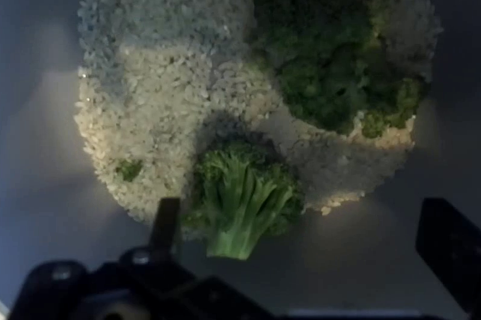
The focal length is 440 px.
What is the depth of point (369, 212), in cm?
23.3
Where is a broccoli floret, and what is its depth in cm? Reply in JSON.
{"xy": [240, 206], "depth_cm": 21.8}
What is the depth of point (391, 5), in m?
0.196
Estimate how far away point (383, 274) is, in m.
0.203
